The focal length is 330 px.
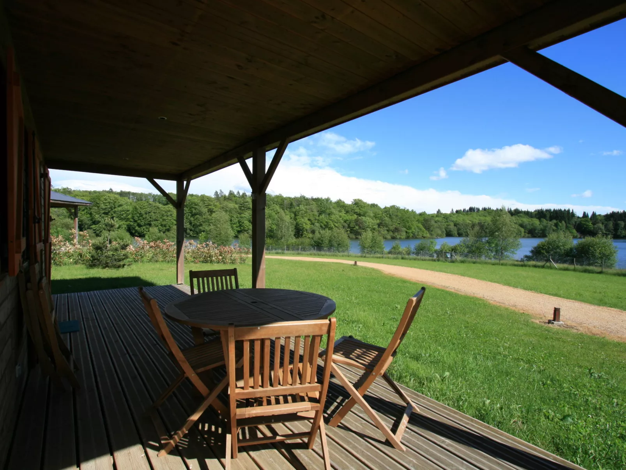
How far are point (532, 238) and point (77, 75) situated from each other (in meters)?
43.8

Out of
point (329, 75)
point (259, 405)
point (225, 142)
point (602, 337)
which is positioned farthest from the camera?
point (602, 337)

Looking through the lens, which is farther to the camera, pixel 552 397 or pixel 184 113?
pixel 184 113

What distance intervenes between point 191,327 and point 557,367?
3.99m

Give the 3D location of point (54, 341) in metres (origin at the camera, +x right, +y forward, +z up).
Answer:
(-1.68, 2.14, -0.70)

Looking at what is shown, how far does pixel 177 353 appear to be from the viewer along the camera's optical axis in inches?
63.0

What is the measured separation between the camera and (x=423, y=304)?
7250 millimetres

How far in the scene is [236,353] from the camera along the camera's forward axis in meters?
2.02

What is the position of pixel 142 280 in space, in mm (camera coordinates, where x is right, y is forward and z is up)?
(-3957, 7629, -1058)

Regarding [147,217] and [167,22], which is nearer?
[167,22]

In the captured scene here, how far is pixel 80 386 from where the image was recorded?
7.67 feet

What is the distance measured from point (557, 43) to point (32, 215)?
359 cm

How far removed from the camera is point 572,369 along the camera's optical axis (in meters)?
3.68

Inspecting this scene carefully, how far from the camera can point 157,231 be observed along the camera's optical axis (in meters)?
22.9

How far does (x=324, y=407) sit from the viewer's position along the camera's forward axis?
2068 mm

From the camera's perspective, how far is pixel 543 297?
10.0 m

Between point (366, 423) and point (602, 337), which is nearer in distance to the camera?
point (366, 423)

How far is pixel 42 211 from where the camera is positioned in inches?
153

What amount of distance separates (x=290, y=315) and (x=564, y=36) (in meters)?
2.08

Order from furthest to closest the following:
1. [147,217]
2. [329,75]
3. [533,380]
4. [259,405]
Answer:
[147,217] > [533,380] > [329,75] > [259,405]

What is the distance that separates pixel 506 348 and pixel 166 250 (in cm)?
1119

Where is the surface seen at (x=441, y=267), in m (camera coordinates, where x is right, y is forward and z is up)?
(7.17, 18.34, -1.81)

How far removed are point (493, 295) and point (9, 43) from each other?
1124 cm
